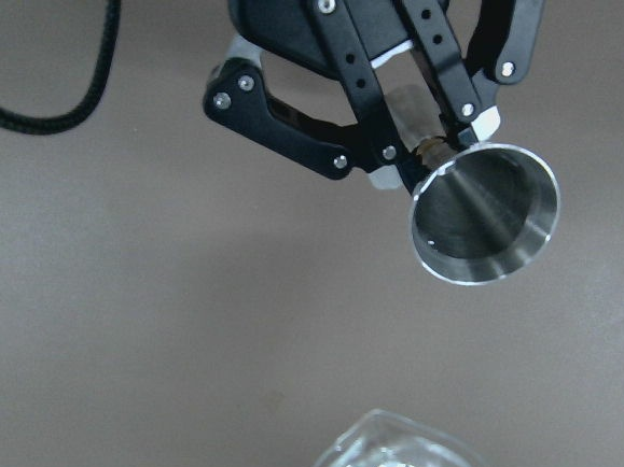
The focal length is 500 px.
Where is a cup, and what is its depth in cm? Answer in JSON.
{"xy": [484, 215], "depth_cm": 17.9}
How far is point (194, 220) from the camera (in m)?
0.36
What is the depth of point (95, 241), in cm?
36.8
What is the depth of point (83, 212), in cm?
36.2
